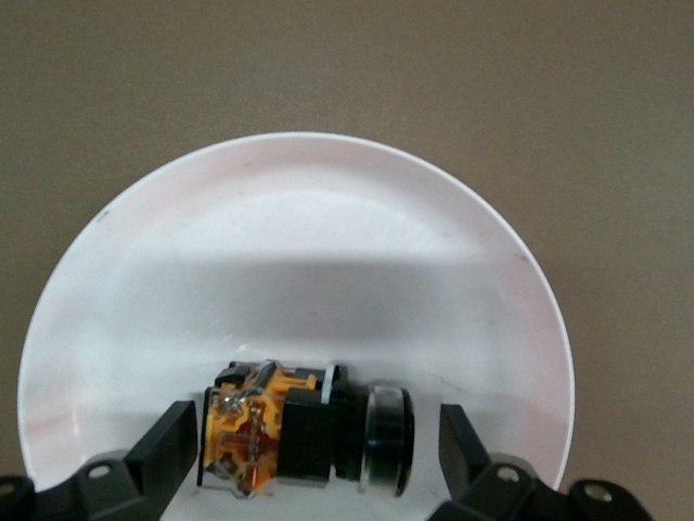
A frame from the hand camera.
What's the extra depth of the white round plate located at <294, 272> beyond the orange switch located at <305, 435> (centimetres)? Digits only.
2.4
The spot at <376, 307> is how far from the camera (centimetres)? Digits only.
15.6
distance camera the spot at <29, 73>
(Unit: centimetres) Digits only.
14.6
